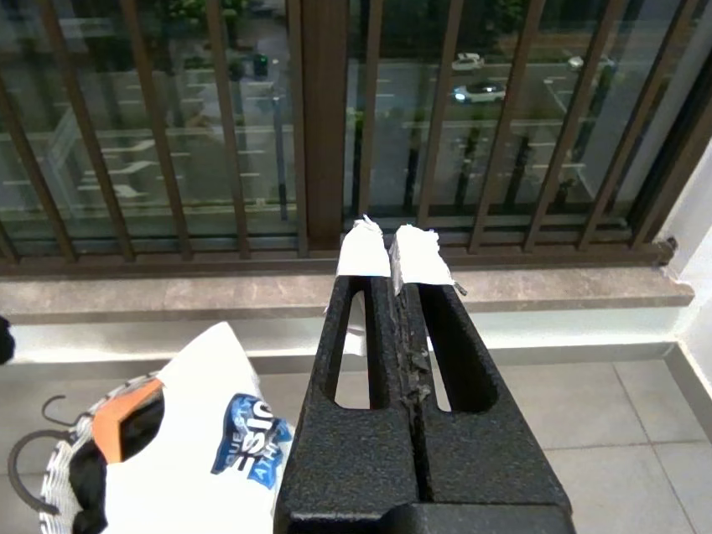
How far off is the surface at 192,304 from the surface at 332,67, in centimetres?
The straight-line distance between the surface at 332,67 and the surface at 192,304 is 57.3 cm.
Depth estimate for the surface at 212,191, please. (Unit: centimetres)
From the viewpoint of this photo, the surface at 212,191 is 110.0 cm away.
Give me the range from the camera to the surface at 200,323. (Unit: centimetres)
From the viewpoint of this photo, the surface at 200,323 is 120.3 cm away.
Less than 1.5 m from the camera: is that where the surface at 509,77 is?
yes
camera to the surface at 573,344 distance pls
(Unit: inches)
Looking through the camera, the surface at 573,344 is about 51.7 in away.
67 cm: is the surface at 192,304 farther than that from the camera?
yes
